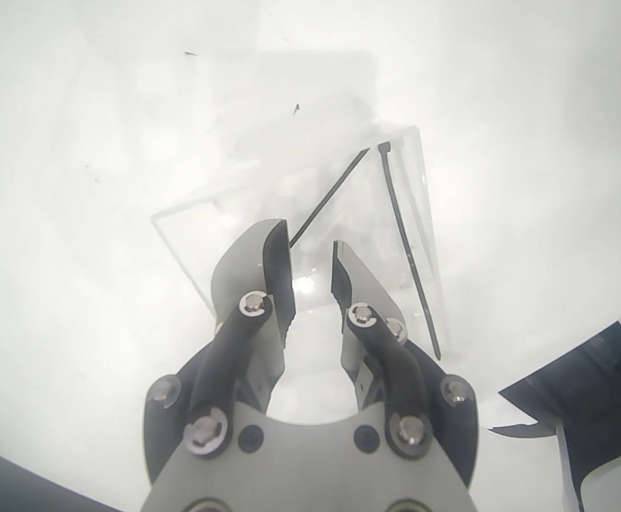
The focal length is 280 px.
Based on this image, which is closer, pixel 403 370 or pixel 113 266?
pixel 403 370

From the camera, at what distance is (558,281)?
151 mm

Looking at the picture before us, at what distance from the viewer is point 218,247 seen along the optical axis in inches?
6.03

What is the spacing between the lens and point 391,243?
0.146 meters

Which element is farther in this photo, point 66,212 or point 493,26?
point 66,212

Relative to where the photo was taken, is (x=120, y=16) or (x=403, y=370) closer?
(x=403, y=370)

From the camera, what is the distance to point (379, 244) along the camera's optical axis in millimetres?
146

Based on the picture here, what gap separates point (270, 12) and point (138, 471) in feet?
1.436

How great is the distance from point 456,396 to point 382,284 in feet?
0.293

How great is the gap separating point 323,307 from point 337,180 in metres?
0.078

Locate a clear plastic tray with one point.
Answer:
(186, 250)

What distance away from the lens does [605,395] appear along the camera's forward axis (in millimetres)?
546

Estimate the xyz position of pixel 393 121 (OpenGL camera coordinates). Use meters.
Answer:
(0.037, 0.059, -0.117)

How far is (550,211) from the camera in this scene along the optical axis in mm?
132

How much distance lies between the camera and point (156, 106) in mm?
120

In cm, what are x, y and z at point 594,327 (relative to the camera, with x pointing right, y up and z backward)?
(18.6, -4.7, -16.5)

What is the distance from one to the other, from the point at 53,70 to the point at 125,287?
119 mm

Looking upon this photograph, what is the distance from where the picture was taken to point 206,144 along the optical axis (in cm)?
12.7
